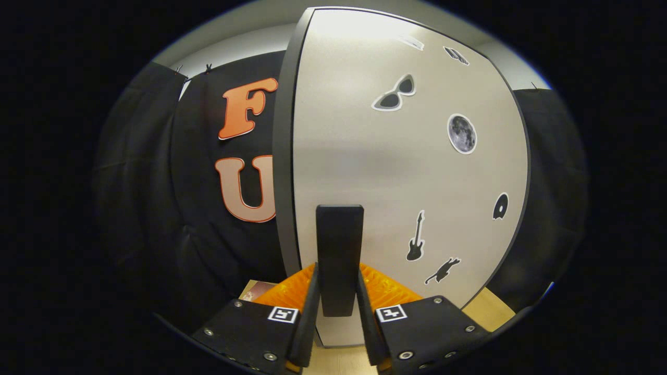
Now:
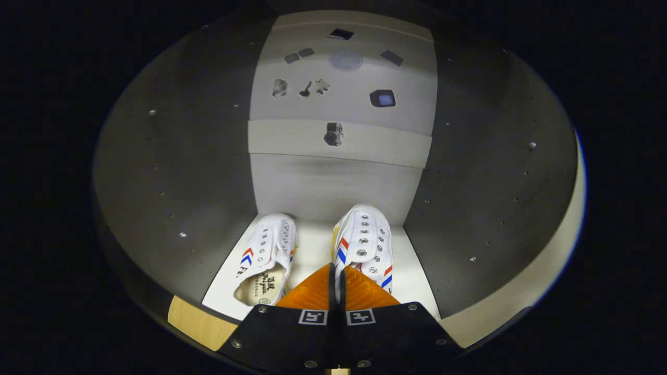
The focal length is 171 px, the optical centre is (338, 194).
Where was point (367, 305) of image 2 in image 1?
on the gripper
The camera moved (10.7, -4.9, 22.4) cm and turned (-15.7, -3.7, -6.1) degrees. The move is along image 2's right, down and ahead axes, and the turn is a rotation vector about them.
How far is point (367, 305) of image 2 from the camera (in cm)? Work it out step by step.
Match in image 1: it moves with the camera, so can't triangulate
Depth by eye: about 7.9 cm
